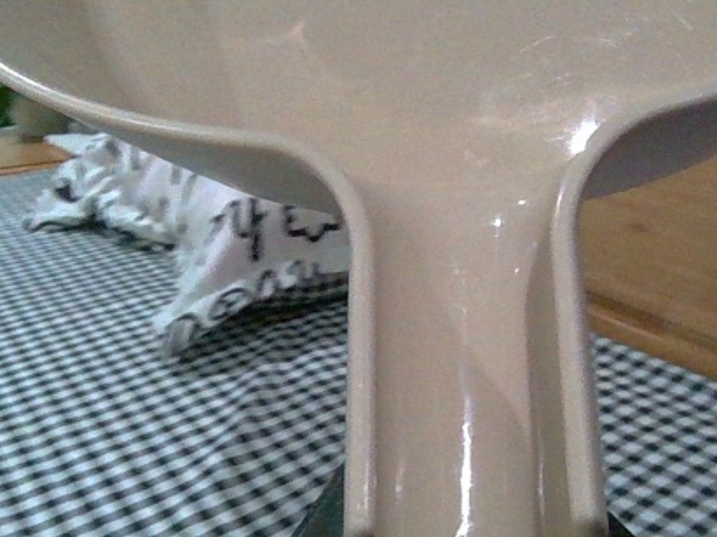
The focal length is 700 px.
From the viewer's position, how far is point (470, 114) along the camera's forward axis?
6.28 inches

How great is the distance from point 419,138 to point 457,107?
0.012m

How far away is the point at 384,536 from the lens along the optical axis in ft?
0.255

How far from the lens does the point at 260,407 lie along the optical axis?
2.070 ft

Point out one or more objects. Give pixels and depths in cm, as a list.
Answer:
- checked sheet (44, 435): 58.9 cm
- dustpan (410, 49): 16.8 cm

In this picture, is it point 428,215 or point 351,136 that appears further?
point 351,136

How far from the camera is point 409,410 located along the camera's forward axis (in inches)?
3.48

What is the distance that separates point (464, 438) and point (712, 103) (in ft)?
0.170

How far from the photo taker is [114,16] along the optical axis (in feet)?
0.597

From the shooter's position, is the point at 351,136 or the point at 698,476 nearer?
the point at 351,136

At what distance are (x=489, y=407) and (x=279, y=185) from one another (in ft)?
0.159

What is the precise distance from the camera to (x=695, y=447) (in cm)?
56.7

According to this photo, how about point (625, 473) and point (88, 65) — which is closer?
point (88, 65)

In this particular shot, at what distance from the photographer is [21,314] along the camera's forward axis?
823mm

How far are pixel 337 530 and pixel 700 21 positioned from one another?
0.455ft

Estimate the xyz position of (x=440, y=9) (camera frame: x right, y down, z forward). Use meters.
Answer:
(0.020, -0.061, 0.170)

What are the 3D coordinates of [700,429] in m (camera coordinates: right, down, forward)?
(0.305, 0.143, 0.594)

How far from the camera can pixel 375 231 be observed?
0.100 m
